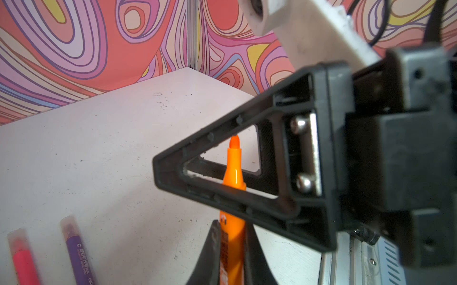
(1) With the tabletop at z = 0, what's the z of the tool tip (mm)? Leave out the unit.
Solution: 195
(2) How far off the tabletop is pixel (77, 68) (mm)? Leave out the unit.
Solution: 70
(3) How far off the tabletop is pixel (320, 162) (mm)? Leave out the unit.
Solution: 252
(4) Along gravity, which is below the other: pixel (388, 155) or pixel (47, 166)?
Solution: pixel (47, 166)
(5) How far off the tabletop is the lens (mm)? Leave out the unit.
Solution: 294
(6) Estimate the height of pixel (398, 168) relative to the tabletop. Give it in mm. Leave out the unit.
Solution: 263
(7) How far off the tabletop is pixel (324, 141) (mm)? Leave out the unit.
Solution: 258
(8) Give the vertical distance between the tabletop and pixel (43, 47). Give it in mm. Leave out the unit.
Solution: 129
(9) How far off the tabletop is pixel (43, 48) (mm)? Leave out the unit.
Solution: 125
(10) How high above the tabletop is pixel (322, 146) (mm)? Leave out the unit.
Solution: 257
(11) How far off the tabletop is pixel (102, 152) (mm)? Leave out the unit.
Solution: 0
